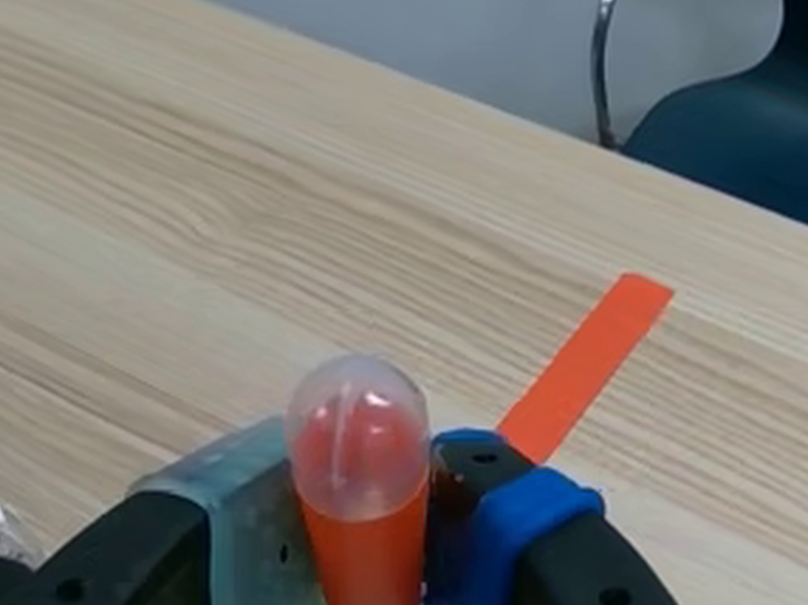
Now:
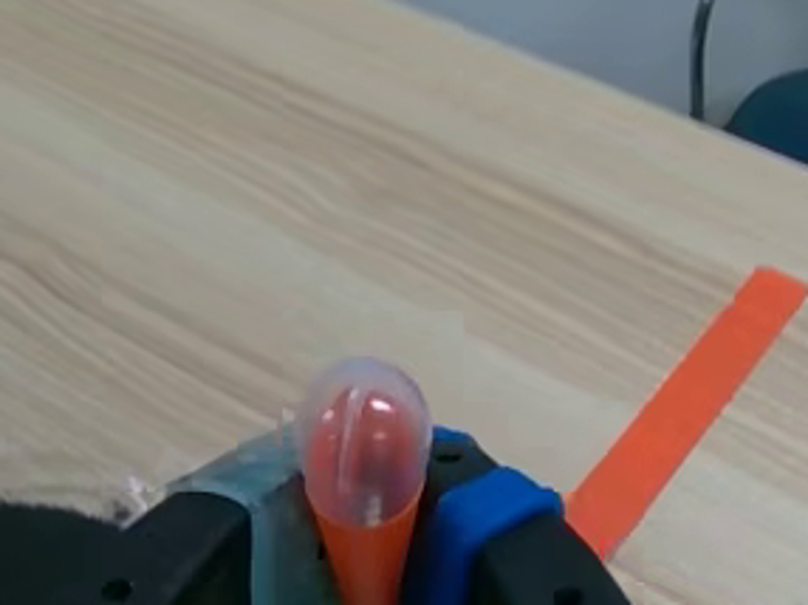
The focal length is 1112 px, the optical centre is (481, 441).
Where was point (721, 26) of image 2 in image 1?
[620, 42]
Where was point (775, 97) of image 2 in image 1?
[678, 108]
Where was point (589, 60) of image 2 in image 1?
[498, 78]
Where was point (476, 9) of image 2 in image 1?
[384, 31]
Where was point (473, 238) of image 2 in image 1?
[344, 255]
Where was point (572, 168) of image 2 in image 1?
[443, 183]
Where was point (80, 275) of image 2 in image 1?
out of view
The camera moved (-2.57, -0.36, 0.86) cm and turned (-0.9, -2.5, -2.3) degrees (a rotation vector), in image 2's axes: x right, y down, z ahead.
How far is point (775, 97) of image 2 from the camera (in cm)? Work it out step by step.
In image 1: (678, 108)
Lens distortion: small
Without the rotation = (678, 108) rotated by (0.9, 2.5, 2.3) degrees = (743, 95)
Disparity in x = 743 - 775 = -32 px
Pixels from centre = 743 - 481 = 262 px
Depth = (focal length * move right - pixels from centre * move ahead) / disparity = (1112 * (-2.57) - 262 * 0.86) / (-32) = (-2857.84 - 225.32) / (-32) = -3083.16 / (-32) = 96.3 cm
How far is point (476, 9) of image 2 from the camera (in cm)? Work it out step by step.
In image 1: (384, 31)
Lens distortion: small
Without the rotation = (384, 31) rotated by (0.9, 2.5, 2.3) degrees = (449, 10)
Disparity in x = 449 - 476 = -27 px
Pixels from centre = 449 - 481 = -32 px
Depth = (focal length * move right - pixels from centre * move ahead) / disparity = (1112 * (-2.57) - (-32) * 0.86) / (-27) = (-2857.84 - (-27.52)) / (-27) = -2830.32 / (-27) = 104.8 cm
